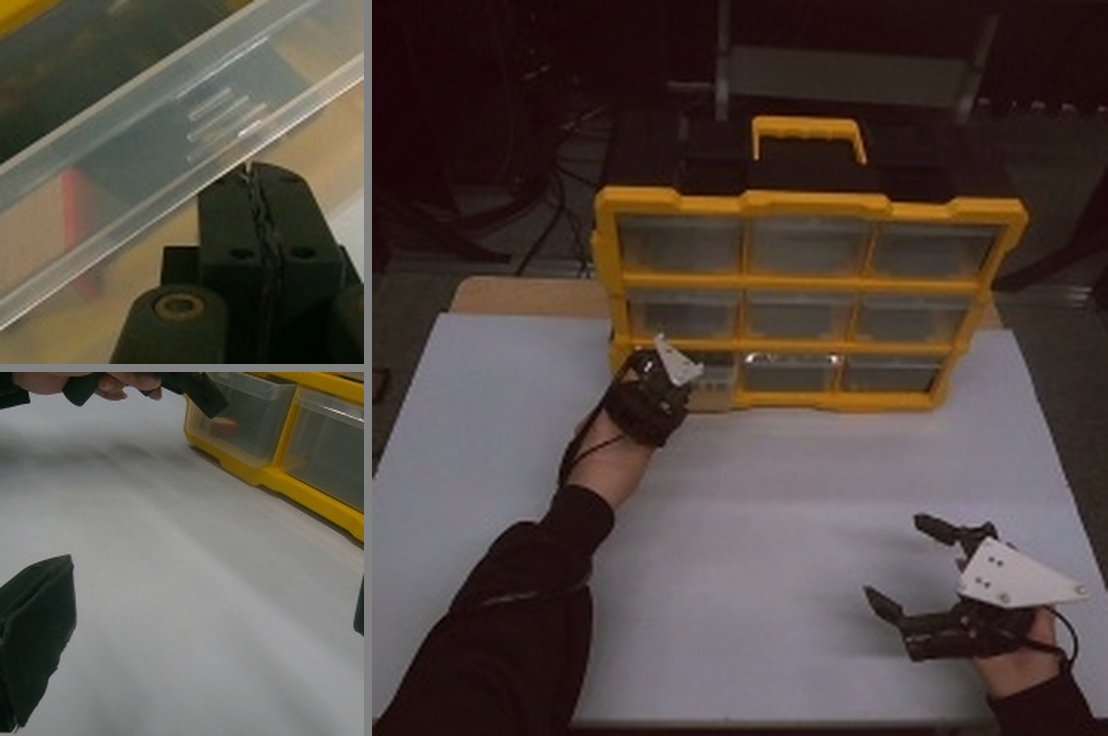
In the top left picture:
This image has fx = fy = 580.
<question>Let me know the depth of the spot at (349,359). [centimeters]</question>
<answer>6.5 centimeters</answer>
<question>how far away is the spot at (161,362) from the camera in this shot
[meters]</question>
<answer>0.061 meters</answer>
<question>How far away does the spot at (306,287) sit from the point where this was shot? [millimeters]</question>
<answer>76 millimeters</answer>
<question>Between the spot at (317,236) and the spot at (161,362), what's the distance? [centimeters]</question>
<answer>3.3 centimeters</answer>
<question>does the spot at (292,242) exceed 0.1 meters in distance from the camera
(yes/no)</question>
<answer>no</answer>
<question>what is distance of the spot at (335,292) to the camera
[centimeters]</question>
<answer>7.6 centimeters</answer>
